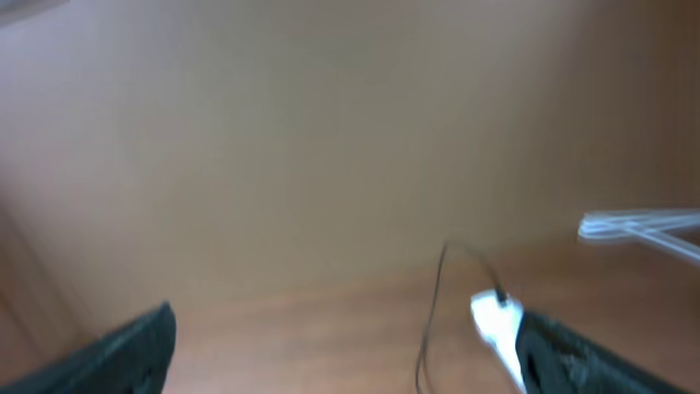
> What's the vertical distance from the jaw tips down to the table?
387 mm
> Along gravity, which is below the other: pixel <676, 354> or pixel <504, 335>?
pixel <676, 354>
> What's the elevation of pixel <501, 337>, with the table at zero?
49 mm
